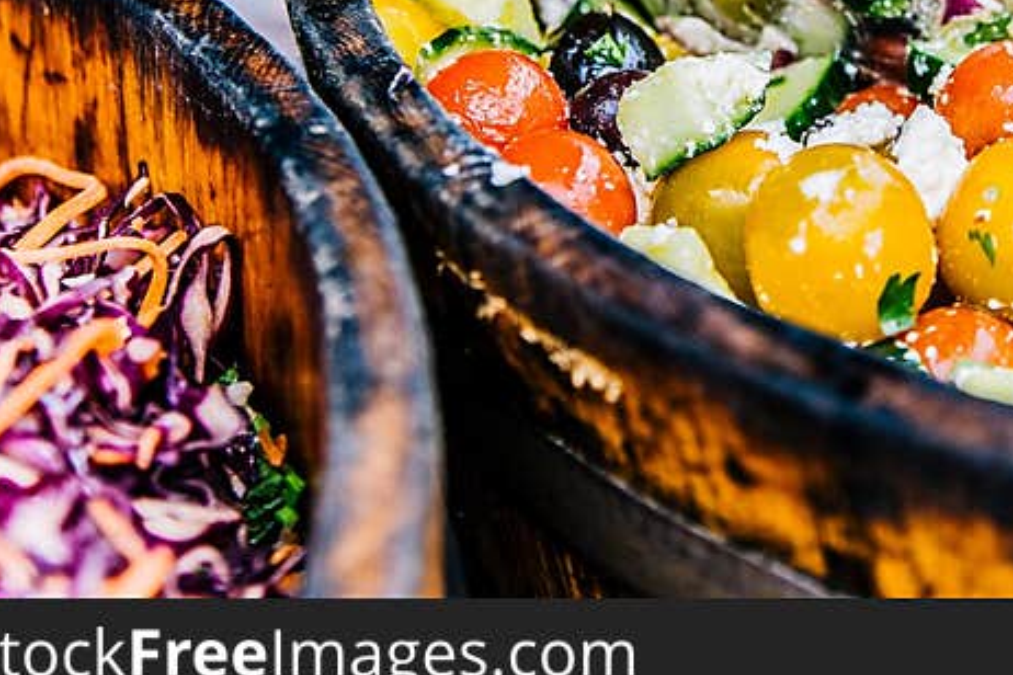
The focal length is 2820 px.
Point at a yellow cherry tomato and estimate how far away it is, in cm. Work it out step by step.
Pixel: (838, 242)
Edges: (759, 185), (922, 305)
Size in the image = sqrt((922 - 759)^2 + (305 - 185)^2) = 202 px
True size ≈ 3.0 cm
Distance = focal length * true size / size in the image = 2820 * 3.0 / 202 = 41.9 cm
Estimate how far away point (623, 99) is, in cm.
46.1
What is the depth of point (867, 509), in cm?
36.6
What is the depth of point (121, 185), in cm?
44.3
